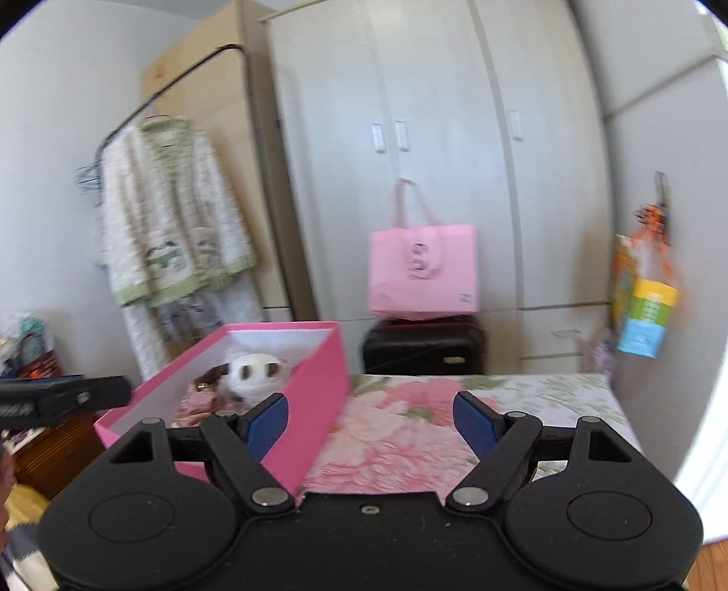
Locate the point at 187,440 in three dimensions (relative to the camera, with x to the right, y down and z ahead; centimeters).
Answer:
(-5.2, 3.4, 8.4)

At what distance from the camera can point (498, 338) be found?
1104 mm

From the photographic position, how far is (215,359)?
49.0 centimetres

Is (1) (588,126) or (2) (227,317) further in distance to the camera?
(2) (227,317)

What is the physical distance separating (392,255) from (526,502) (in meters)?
0.968

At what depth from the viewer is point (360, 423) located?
0.424 meters

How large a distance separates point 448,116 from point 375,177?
0.302 metres

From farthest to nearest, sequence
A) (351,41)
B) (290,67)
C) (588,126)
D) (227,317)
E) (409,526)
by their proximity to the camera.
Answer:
(227,317)
(290,67)
(351,41)
(588,126)
(409,526)

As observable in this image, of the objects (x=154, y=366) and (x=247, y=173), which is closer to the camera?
(x=154, y=366)

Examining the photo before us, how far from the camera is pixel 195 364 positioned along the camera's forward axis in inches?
17.77

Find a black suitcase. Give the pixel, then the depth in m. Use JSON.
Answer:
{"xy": [423, 348], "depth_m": 0.930}

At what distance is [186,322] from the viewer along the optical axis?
1542mm

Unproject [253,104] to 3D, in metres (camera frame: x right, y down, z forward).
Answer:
(-0.426, -0.803, 1.011)

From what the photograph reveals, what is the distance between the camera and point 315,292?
47.01 inches

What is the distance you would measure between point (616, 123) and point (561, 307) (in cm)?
65.2

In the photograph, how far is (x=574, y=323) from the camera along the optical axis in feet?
3.346

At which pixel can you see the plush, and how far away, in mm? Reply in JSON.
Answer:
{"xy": [255, 371], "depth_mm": 412}

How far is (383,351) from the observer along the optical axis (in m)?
0.968

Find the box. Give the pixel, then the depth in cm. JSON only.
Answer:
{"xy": [314, 396], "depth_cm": 38.4}

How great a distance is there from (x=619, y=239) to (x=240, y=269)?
4.046 feet
